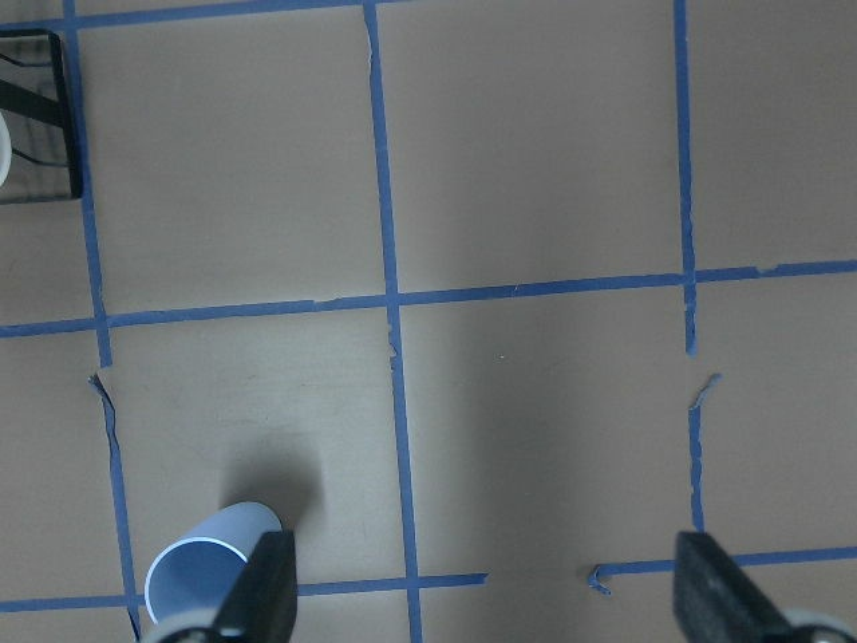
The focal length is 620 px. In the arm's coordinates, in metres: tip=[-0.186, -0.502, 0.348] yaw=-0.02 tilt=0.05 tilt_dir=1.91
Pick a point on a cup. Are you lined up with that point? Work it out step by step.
Cup: pixel (194, 572)
Where the gripper would land: (454, 367)
Gap right in the picture ≈ -0.200 m
Gap up in the picture ≈ -0.148 m
Picture right, in the arm's axes = (cos(yaw), sin(yaw)) = (cos(-0.02), sin(-0.02)) = (1.000, -0.020)
Picture up, in the arm's axes = (-sin(yaw), cos(yaw)) = (0.020, 1.000)
Move = gap right · picture right + gap up · picture up = -0.200 · (1.000, -0.020) + (-0.148) · (0.020, 1.000) = (-0.203, -0.144) m
Goal = tip + move = (-0.186, -0.502) + (-0.203, -0.144) = (-0.389, -0.646) m
Distance to move = √((-0.203)² + (-0.144)²) = 0.249 m
Lined up (within 0.02 m)? 0.249 ≥ 0.02, so no
